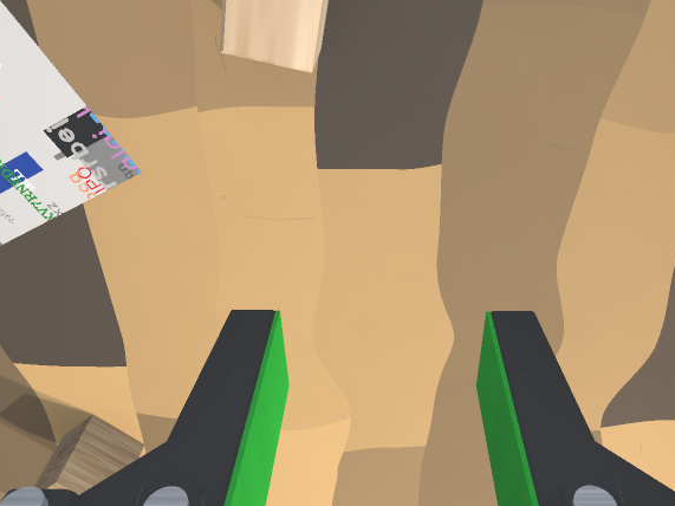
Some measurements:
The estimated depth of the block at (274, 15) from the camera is 17 cm.
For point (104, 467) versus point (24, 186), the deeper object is point (104, 467).
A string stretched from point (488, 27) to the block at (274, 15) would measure 8 cm.
